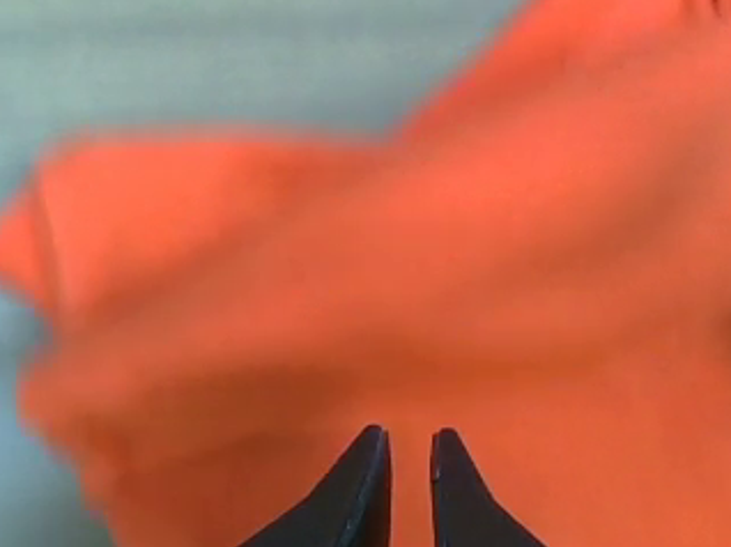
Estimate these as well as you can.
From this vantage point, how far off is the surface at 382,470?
Its depth is about 4.8 in.

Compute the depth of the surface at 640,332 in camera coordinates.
Estimated at 7.8 in.

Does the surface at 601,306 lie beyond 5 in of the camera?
yes

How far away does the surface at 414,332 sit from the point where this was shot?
Somewhere near 7.0 in.

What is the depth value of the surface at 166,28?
8.0 in from the camera.

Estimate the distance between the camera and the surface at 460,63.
Roughly 8.7 in from the viewpoint.

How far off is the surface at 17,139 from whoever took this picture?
Roughly 7.6 in from the viewpoint.

